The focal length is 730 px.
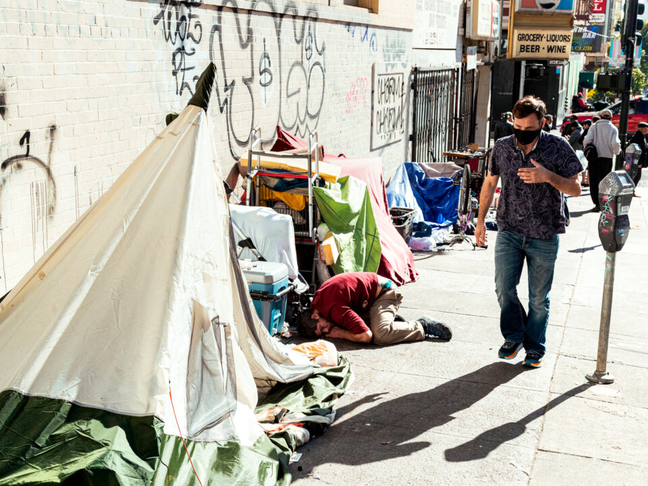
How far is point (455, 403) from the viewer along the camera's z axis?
5.17 metres

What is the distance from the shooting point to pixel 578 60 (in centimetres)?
5520

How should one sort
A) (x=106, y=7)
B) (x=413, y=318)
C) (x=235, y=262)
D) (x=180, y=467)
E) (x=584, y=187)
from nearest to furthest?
(x=180, y=467) < (x=235, y=262) < (x=106, y=7) < (x=413, y=318) < (x=584, y=187)

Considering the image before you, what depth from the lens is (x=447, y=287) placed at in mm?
8290

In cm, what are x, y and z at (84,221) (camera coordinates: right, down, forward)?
(-138, -12, 424)

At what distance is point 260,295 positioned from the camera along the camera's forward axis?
6.13 metres

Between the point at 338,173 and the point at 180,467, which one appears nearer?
the point at 180,467

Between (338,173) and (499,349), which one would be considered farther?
(338,173)

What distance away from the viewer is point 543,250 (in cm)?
553

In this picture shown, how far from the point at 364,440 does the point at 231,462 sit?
3.50 ft

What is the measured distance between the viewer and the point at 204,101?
431 cm

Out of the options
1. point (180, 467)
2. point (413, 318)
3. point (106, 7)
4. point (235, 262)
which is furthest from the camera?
point (413, 318)

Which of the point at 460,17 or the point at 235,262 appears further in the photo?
the point at 460,17

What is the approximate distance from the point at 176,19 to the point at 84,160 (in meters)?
1.85

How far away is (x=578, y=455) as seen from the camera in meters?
4.42

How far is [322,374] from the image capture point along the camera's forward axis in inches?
210

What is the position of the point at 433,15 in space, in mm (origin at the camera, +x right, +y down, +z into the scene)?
(2292, -4774, 15405)

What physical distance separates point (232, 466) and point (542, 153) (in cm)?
324

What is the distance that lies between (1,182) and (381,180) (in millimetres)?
5333

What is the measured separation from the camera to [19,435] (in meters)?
3.53

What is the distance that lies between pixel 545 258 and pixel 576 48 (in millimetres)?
42378

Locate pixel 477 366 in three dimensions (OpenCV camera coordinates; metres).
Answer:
(1.23, 0.99, 5.89)

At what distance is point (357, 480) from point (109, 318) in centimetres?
164
